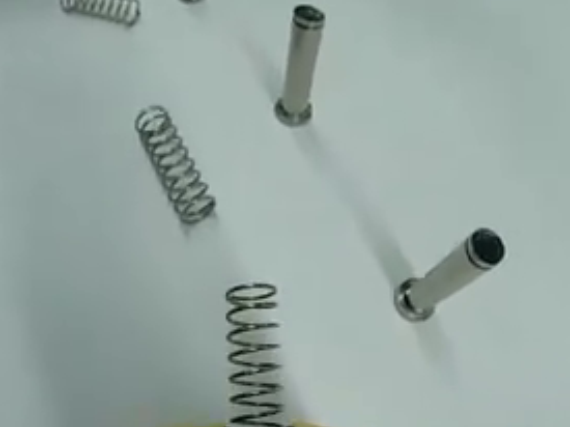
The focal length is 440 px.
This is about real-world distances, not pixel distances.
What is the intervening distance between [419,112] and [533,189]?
2.80 inches

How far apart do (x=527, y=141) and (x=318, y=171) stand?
0.12 meters

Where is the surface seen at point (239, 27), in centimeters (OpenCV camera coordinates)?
(-2.3, -10.3, 22.7)

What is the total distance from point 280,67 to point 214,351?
14.1 cm

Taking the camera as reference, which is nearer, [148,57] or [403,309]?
[403,309]

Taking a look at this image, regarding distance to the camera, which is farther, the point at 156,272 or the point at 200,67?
the point at 200,67

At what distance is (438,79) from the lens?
8.86 inches

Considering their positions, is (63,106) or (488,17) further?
(488,17)

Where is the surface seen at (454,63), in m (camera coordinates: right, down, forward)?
(0.100, -0.088, 0.234)

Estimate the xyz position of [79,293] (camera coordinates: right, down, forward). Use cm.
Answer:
(-7.9, 3.0, 15.5)

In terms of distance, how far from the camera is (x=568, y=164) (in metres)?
0.21

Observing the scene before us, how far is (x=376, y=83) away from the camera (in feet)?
0.71

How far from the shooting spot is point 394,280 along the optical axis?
17.0 centimetres

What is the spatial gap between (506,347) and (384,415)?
0.202ft

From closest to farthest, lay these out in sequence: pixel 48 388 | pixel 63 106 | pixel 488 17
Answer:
1. pixel 48 388
2. pixel 63 106
3. pixel 488 17

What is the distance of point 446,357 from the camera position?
0.519 feet

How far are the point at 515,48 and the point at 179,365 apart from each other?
0.28 m

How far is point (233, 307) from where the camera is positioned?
15.9cm

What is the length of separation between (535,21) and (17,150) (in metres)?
0.35

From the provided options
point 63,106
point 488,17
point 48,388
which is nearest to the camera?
point 48,388

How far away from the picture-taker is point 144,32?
8.68 inches

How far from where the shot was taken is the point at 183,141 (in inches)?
7.45

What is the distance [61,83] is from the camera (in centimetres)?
20.0
